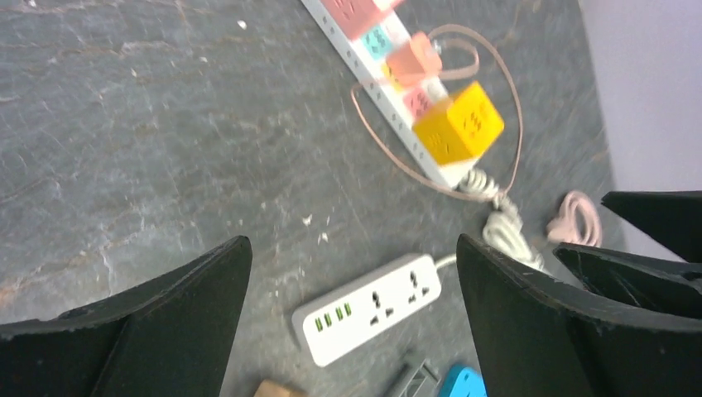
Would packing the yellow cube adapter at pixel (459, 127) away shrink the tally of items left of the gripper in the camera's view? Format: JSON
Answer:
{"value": "no"}
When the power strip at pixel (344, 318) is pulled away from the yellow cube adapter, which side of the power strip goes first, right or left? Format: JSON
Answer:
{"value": "left"}
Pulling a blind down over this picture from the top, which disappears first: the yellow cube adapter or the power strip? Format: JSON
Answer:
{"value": "the yellow cube adapter"}
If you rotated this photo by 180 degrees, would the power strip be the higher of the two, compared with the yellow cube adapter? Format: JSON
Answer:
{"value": "yes"}
